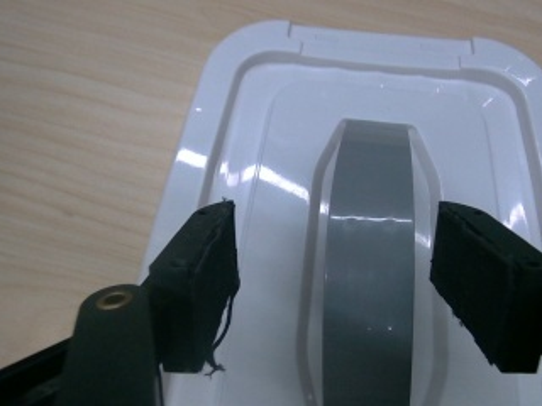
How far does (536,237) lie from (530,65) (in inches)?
3.52

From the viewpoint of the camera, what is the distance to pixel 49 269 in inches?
6.12

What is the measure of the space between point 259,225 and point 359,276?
0.209ft

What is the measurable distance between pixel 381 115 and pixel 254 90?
0.063 meters

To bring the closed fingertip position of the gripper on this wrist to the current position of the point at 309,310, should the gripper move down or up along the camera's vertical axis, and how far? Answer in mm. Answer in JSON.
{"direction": "down", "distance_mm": 35}

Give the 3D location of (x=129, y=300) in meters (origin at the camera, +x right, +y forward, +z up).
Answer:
(-0.023, 0.063, -0.016)

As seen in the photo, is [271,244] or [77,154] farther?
[77,154]

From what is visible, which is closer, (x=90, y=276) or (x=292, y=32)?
(x=90, y=276)

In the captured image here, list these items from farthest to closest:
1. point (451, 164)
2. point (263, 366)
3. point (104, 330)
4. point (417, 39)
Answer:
point (417, 39)
point (451, 164)
point (263, 366)
point (104, 330)

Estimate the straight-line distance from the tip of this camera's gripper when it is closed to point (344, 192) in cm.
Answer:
1.1

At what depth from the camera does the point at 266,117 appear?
17.6 centimetres

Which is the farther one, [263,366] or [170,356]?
[263,366]

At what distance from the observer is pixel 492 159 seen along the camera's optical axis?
15.9 cm

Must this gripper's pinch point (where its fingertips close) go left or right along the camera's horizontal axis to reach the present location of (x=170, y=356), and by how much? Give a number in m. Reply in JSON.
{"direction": "left", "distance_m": 0.037}

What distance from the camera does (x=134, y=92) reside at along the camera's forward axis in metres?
0.190

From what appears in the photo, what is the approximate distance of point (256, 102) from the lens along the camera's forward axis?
0.178m

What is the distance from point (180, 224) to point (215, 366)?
5.6 centimetres

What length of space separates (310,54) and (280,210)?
0.269ft

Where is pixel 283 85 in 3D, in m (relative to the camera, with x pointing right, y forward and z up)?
(0.007, 0.181, 0.058)

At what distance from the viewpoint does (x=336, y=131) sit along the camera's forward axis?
17.0 centimetres

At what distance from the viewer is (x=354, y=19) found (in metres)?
0.201

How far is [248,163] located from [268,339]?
0.245ft

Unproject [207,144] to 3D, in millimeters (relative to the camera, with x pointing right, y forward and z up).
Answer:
(-27, 165, 26)

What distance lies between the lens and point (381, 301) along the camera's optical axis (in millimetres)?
97

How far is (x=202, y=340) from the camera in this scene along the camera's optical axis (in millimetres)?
72

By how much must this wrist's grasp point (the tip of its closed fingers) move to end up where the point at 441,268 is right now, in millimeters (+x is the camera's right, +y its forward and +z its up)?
(24, -21, -10)

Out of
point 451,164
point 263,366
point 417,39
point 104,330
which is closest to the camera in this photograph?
point 104,330
